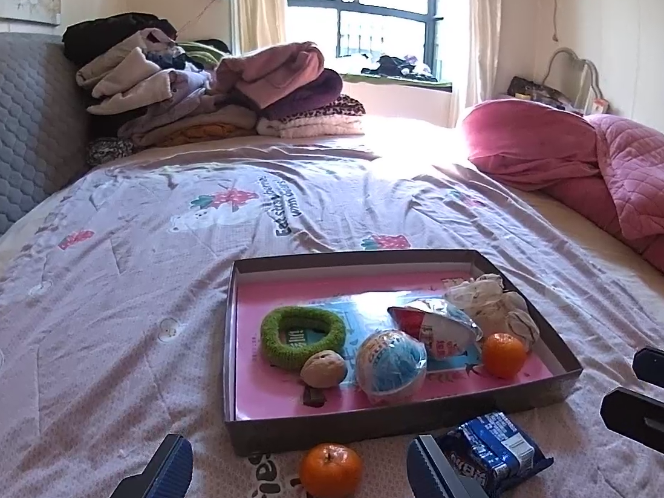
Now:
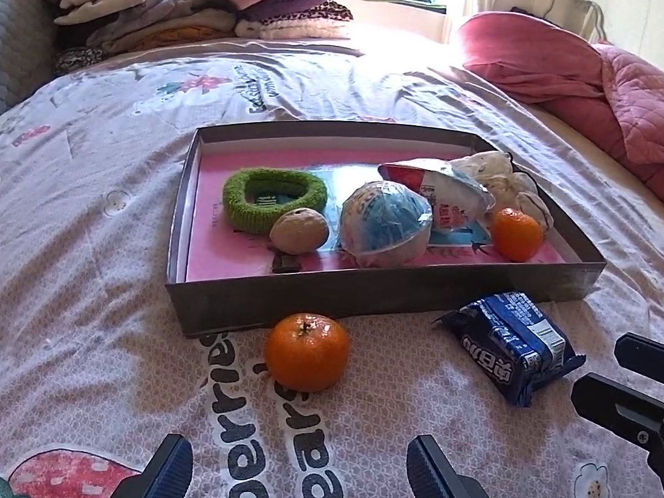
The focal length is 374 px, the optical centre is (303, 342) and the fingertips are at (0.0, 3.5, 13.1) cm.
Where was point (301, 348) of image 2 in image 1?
[326, 470]
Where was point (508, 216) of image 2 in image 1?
[495, 342]
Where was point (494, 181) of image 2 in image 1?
[486, 307]
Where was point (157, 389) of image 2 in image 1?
[218, 497]
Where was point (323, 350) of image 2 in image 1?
[342, 472]
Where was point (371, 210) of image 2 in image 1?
[379, 361]
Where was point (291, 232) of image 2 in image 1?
[317, 374]
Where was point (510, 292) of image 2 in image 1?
[490, 413]
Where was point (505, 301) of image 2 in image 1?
[486, 421]
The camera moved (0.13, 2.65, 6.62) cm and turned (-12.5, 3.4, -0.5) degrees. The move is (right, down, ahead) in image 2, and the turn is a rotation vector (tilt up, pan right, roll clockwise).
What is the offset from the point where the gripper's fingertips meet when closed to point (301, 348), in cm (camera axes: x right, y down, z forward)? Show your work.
Match in image 1: (326, 470)
Lens distortion: too large to triangulate
Depth by eye ≈ 16.2 cm
Right of the camera = (x - centre x) · depth / focal length = (301 - 303) · 16.2 / 374 = -0.1 cm
Down from the camera = (y - centre y) · depth / focal length = (348 - 342) · 16.2 / 374 = 0.3 cm
From the fingertips = (right, down, depth) - fingertips = (-0.1, 0.3, 16.2) - (0.0, 3.5, 13.1) = (-0.1, -3.2, 3.1) cm
Between the fingers? no
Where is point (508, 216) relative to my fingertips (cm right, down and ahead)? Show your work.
Match in image 1: (495, 342)
Lens distortion: too large to triangulate
Depth by eye ≈ 22.6 cm
Right of the camera ≈ 14.6 cm
Down from the camera ≈ -9.0 cm
From the fingertips = (right, down, depth) - fingertips = (14.6, -9.0, 22.6) - (0.0, 3.5, 13.1) = (14.6, -12.5, 9.5) cm
Between the fingers? no
